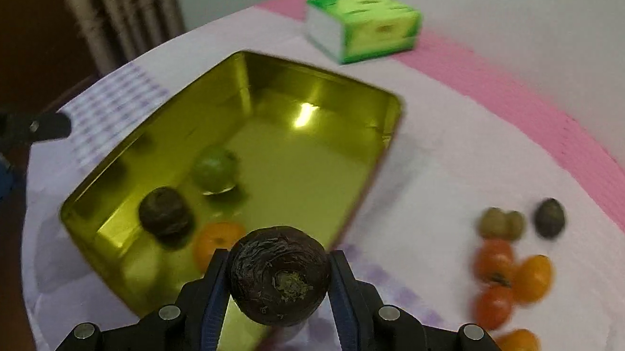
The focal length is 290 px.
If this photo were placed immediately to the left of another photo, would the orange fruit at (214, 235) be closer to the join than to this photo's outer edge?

No.

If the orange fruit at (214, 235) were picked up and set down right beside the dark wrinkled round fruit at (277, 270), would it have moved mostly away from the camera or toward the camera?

Toward the camera.

